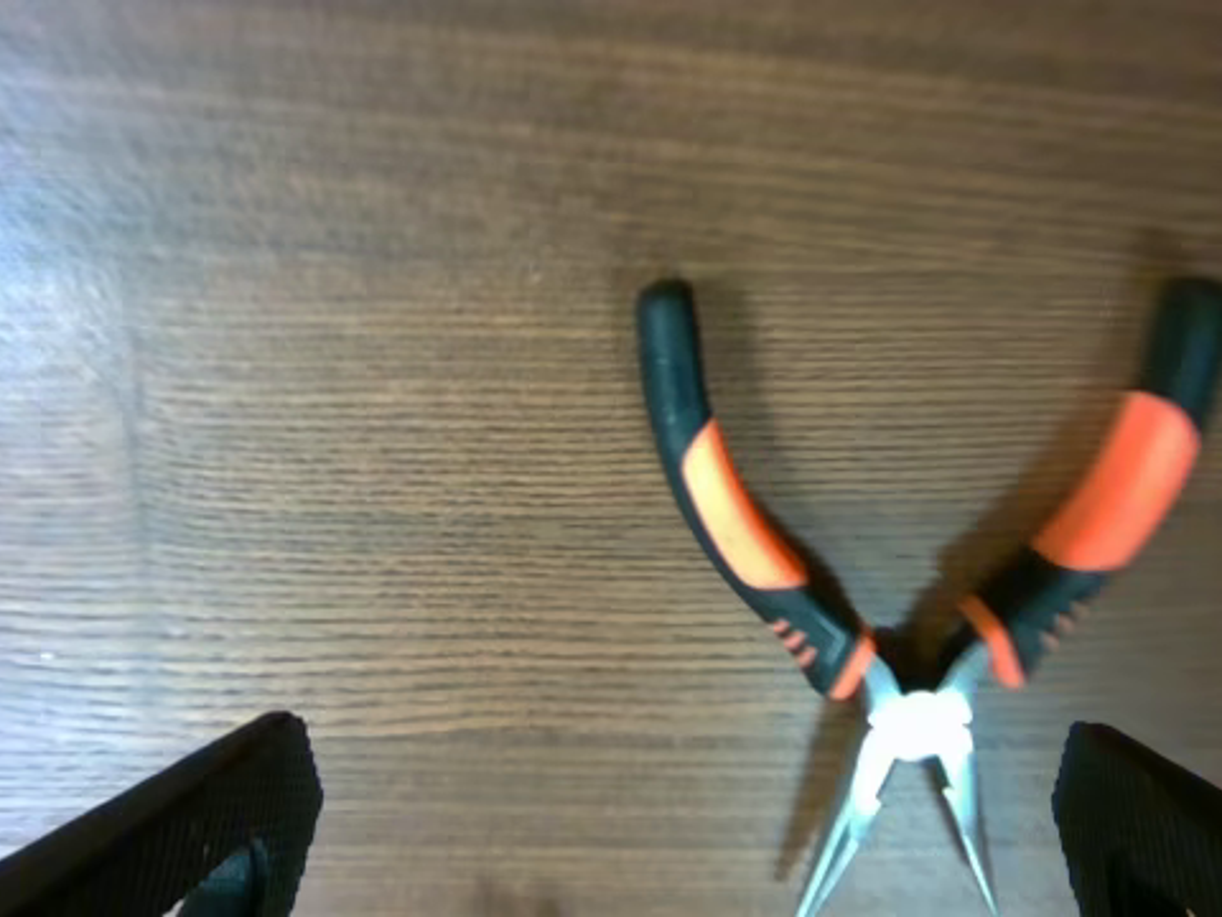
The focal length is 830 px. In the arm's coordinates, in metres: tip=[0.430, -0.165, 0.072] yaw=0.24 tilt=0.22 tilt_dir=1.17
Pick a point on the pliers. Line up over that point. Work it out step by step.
Pliers: pixel (1024, 610)
Spot straight below the gripper: (634, 528)
Error right in the image ~ 0.078 m
Error up in the image ~ -0.014 m
Image right, in the arm's axes = (cos(yaw), sin(yaw)) = (cos(0.24), sin(0.24)) = (0.971, 0.238)
Image up, in the arm's axes = (-sin(yaw), cos(yaw)) = (-0.238, 0.971)
Move = error right * image right + error up * image up = 0.078 * (0.971, 0.238) + (-0.014) * (-0.238, 0.971) = (0.079, 0.005) m
New position = tip + move = (0.430, -0.165) + (0.079, 0.005) = (0.509, -0.160) m
Length of the move = sqrt(0.079**2 + 0.005**2) = 0.079 m
Lined up before moving (within 0.02 m)? 0.079 >= 0.02, so no
